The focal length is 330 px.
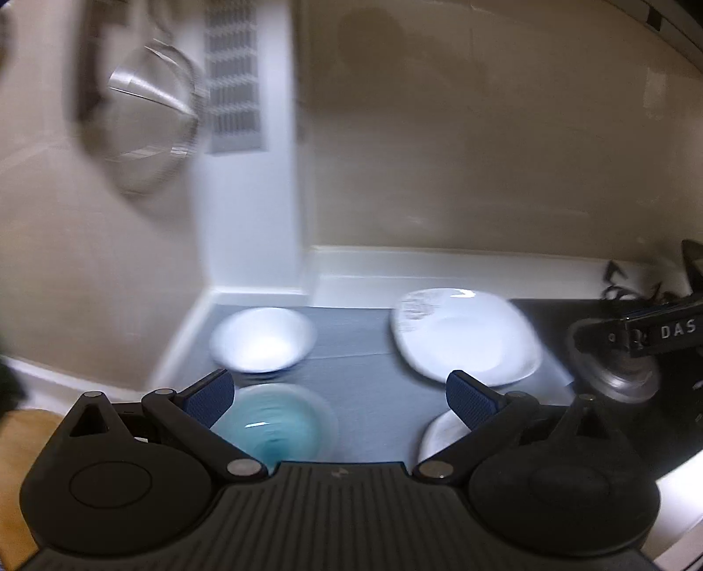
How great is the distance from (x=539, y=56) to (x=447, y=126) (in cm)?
25.0

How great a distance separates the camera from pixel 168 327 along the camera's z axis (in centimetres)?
37.3

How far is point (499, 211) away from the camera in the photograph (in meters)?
0.572

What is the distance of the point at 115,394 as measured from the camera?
29.7 cm

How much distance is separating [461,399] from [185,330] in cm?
40.2

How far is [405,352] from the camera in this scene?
429 millimetres

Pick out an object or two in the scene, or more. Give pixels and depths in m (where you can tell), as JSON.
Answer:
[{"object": "light blue bowl", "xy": [277, 429], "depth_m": 0.320}, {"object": "wire strainer", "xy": [153, 118]}, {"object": "small white bowl", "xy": [262, 338], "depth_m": 0.422}, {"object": "grey mat", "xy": [360, 368], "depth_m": 0.428}, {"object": "wooden cutting board", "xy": [27, 433]}, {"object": "white oval plate", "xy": [465, 336], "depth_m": 0.475}]

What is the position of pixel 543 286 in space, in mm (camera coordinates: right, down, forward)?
(426, -10, 613)

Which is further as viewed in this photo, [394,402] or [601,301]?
[601,301]

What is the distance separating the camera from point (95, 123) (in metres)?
0.185

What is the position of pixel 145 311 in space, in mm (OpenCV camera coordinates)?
(-234, 24, 320)

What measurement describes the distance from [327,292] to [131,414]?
0.511 metres

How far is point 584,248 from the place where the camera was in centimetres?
60.5

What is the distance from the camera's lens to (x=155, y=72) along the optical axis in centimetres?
22.4

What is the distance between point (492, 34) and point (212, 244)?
23.46 inches

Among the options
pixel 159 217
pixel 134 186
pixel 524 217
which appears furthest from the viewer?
pixel 524 217

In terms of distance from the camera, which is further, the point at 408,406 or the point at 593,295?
the point at 593,295

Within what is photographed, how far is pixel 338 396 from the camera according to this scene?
38.8cm
